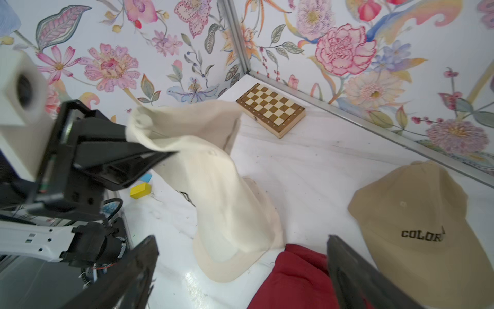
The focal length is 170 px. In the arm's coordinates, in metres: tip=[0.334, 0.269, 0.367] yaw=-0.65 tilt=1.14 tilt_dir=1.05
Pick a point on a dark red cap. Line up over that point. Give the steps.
Dark red cap: pixel (296, 278)
Where the gripper would land: (283, 277)
Offset right in the image ≈ 0.021 m
Offset up in the image ≈ -0.001 m
Image right, in the arm's axes = (cos(yaw), sin(yaw)) = (cos(-0.65), sin(-0.65)) = (0.796, -0.605)
Image up, in the arm's axes = (-sin(yaw), cos(yaw)) = (0.605, 0.796)
Move = offset right × image right + offset up × image up = 0.021 × (0.796, -0.605) + (-0.001) × (0.605, 0.796) = (0.016, -0.014) m
Goal = tip + move = (0.334, 0.269) + (0.016, -0.014) = (0.350, 0.255) m
Distance to move = √(0.016² + (-0.014)²) = 0.021 m
Lined up to begin with (within 0.02 m)? 0.021 ≥ 0.02, so no
